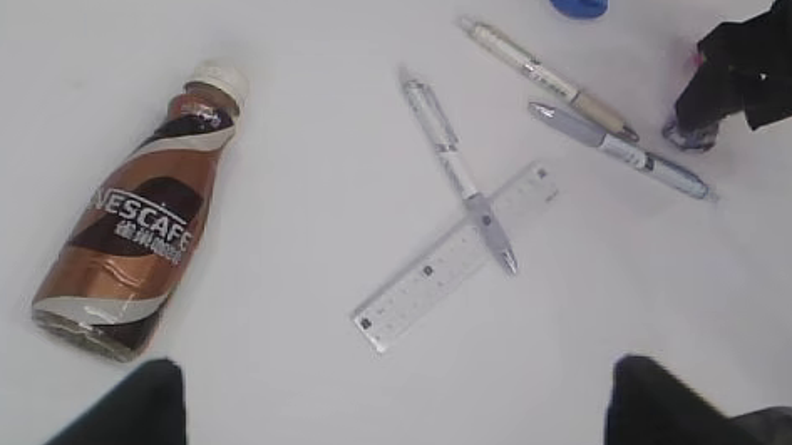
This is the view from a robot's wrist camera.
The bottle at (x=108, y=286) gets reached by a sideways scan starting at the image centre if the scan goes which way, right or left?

left

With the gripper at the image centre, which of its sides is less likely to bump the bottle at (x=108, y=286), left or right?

right

